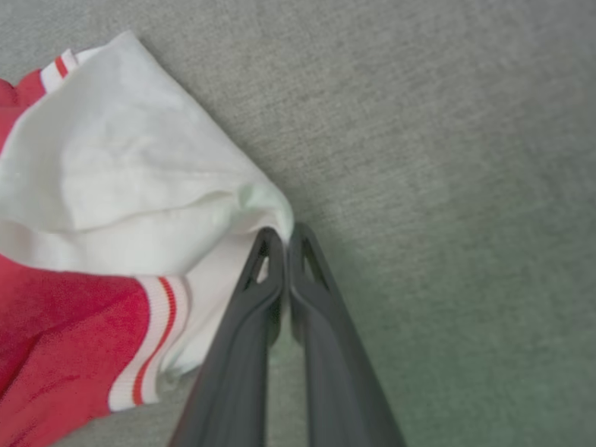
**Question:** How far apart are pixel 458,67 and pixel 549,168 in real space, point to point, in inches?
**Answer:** 1.5 in.

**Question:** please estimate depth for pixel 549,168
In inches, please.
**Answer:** 3.8 in.

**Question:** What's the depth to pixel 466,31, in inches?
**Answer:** 4.2 in.

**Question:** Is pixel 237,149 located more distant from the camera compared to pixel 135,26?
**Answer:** No.

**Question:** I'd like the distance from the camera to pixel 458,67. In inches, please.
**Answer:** 4.2 in.

